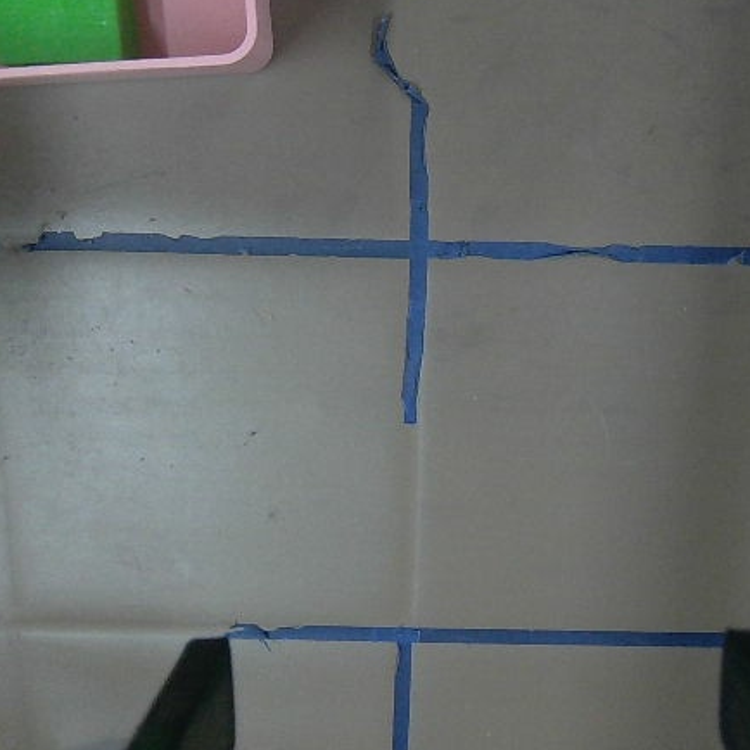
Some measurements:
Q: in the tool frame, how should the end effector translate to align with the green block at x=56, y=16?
Left 0.185 m, up 0.204 m.
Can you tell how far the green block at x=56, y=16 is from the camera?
~0.384 m.
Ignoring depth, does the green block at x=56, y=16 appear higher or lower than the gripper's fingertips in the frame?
Higher.
